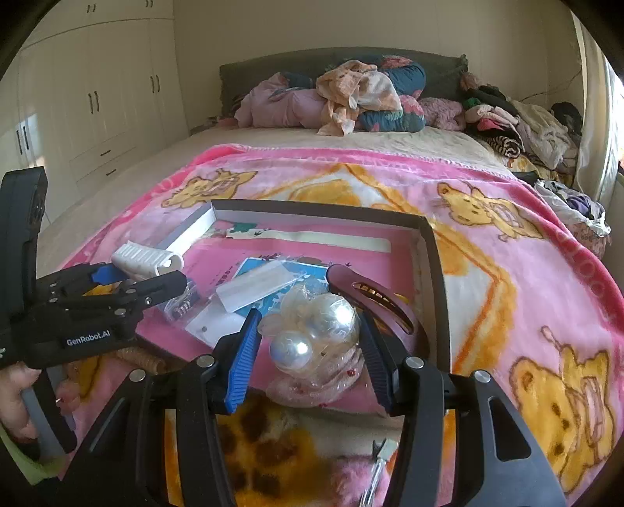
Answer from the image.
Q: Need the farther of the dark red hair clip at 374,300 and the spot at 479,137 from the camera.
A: spot at 479,137
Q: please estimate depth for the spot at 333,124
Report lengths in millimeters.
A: 918
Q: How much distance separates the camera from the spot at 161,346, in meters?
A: 0.181
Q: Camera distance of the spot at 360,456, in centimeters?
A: 10.9
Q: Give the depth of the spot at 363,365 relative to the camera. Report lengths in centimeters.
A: 11.7
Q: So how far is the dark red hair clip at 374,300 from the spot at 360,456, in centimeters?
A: 11.7
